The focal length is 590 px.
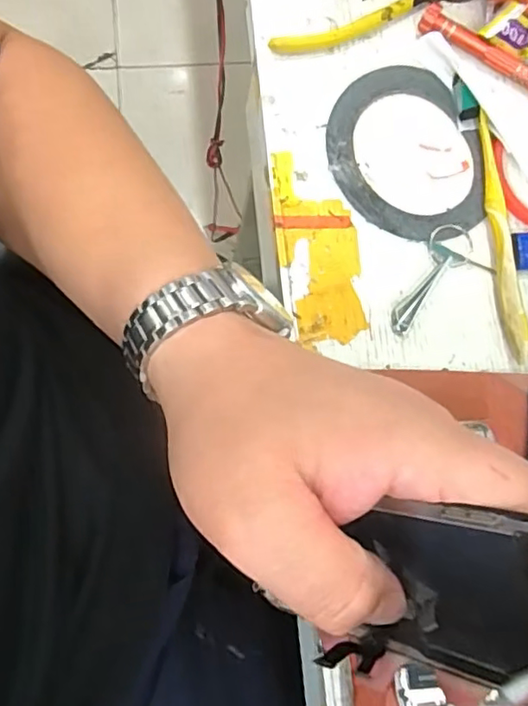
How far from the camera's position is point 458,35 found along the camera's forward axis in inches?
15.23

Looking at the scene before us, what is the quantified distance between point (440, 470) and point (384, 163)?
0.268 metres

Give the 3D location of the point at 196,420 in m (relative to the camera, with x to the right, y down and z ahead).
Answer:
(-0.022, 0.021, 0.192)

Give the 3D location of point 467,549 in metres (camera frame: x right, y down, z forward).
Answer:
(0.057, 0.054, 0.174)

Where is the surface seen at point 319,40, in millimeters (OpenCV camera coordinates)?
(36, -208, 378)

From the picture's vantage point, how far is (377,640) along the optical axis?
0.221 m

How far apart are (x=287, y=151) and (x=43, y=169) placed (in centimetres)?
16.7

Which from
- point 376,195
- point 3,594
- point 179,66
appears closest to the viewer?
point 3,594

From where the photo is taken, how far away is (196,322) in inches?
8.52

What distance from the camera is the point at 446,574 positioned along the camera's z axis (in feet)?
0.609

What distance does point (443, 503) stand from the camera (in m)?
0.170

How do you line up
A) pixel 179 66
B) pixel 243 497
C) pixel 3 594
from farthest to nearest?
pixel 179 66, pixel 3 594, pixel 243 497

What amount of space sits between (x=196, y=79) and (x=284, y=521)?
1.194 metres

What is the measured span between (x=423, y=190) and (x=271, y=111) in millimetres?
112

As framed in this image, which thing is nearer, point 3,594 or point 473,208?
point 3,594

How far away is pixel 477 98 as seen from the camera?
1.239 feet

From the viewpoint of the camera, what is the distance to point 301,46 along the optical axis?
0.378 m

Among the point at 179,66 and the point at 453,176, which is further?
the point at 179,66

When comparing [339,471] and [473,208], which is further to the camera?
[473,208]

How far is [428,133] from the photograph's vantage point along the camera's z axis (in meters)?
0.384

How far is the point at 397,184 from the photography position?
0.380 meters

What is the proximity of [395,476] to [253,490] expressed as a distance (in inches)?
1.56

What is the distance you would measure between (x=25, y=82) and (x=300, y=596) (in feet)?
0.889
